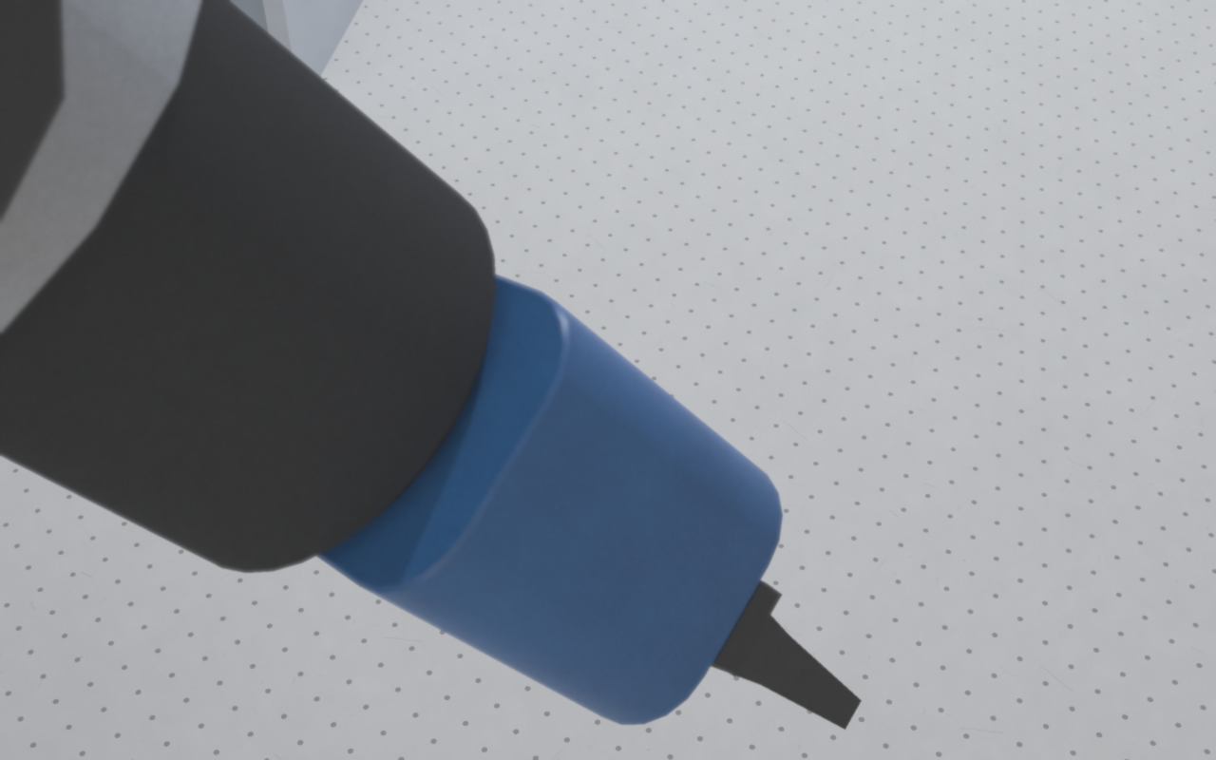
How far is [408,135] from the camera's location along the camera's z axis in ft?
2.79

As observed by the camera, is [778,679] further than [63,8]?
Yes

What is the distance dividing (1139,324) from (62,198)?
2.150ft

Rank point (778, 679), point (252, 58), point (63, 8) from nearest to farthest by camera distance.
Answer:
point (63, 8) < point (252, 58) < point (778, 679)

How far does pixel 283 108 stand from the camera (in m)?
0.20

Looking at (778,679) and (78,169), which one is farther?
(778,679)

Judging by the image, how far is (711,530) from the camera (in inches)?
9.36

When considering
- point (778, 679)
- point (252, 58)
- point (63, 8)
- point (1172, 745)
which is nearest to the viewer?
point (63, 8)

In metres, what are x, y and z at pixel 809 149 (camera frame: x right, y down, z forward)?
(0.108, -0.123, 0.840)

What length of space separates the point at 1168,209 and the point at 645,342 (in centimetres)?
28.6

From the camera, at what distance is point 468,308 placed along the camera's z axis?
0.708ft

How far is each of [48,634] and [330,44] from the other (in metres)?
0.41

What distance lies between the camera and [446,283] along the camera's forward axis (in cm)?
21.3

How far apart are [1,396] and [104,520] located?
0.50m

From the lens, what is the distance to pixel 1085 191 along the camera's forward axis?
0.81 m

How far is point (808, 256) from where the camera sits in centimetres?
77.8

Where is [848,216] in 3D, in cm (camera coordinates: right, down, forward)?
(12.2, -8.3, 80.0)

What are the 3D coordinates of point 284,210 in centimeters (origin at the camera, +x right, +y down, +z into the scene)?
(-3.9, -2.1, 19.1)

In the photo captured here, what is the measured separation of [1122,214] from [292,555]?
0.67m

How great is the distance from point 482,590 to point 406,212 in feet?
0.17

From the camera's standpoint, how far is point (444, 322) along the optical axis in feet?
0.69

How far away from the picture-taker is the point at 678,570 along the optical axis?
236 mm
